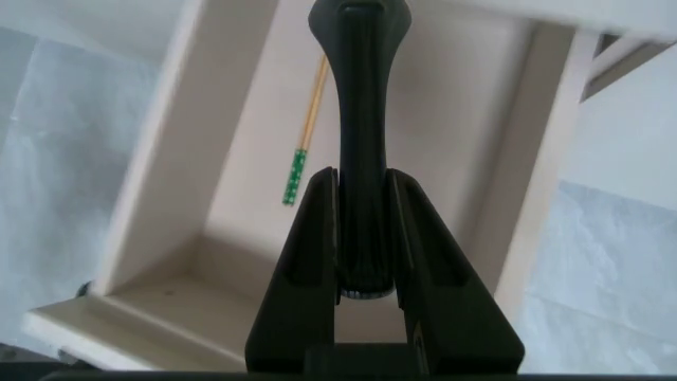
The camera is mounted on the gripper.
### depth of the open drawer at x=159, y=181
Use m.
0.352 m

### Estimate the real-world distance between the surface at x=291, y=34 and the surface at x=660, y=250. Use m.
0.865 m

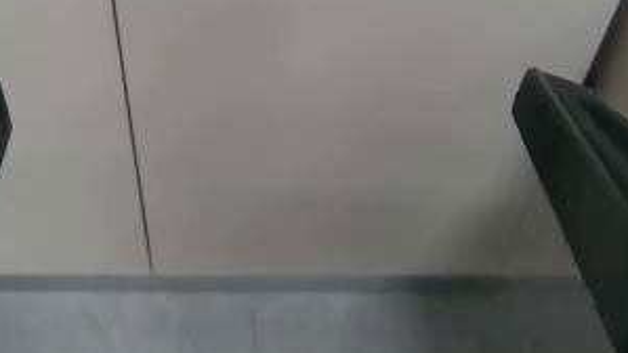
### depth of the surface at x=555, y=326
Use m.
0.989 m

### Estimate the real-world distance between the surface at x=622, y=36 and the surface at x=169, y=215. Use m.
0.471 m

